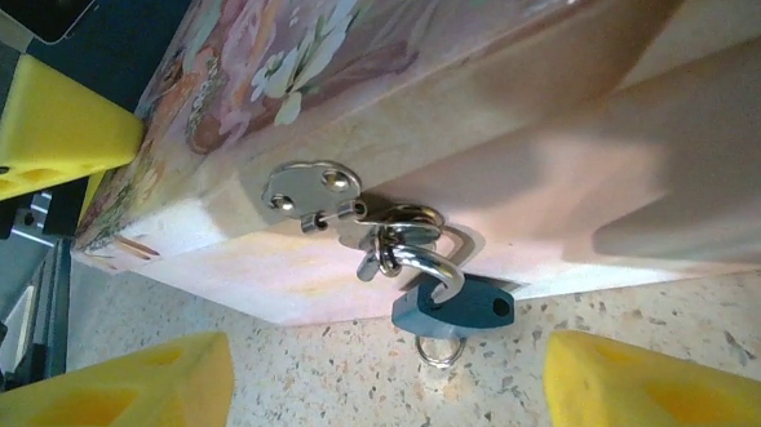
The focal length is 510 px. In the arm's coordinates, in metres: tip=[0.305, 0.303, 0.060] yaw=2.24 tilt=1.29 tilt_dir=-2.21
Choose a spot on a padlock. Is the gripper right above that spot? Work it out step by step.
Padlock: at (461, 308)
Going straight down, the gripper lands at: (528, 416)
Gap right in the image ≈ 0.001 m
Gap up in the image ≈ 0.018 m
Image right, in the arm's axes = (cos(yaw), sin(yaw)) = (cos(2.24), sin(2.24)) = (-0.620, 0.784)
Image up, in the arm's axes = (-sin(yaw), cos(yaw)) = (-0.784, -0.620)
Move = gap right · image right + gap up · image up = 0.001 · (-0.620, 0.784) + 0.018 · (-0.784, -0.620) = (-0.015, -0.010) m
Goal = tip + move = (0.305, 0.303) + (-0.015, -0.010) = (0.290, 0.293) m
Length of the move = √((-0.015)² + (-0.010)²) = 0.018 m
Lined up (within 0.02 m)? 0.018 < 0.02, so yes
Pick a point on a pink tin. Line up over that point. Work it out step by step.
Pink tin: at (390, 9)
Going straight down, the gripper lands at: (528, 416)
Gap right in the image ≈ 0.034 m (measured in the arm's xy plane; from this camera angle, the point appears left of the landing spot)
Gap up in the image ≈ 0.036 m
Image right, in the arm's axes = (cos(yaw), sin(yaw)) = (cos(2.24), sin(2.24)) = (-0.620, 0.784)
Image up, in the arm's axes = (-sin(yaw), cos(yaw)) = (-0.784, -0.620)
Move = gap right · image right + gap up · image up = 0.034 · (-0.620, 0.784) + 0.036 · (-0.784, -0.620) = (-0.049, 0.004) m
Goal = tip + move = (0.305, 0.303) + (-0.049, 0.004) = (0.256, 0.307) m
Length of the move = √((-0.049)² + 0.004²) = 0.049 m
Lined up before the move (within 0.02 m)? 0.049 ≥ 0.02, so no
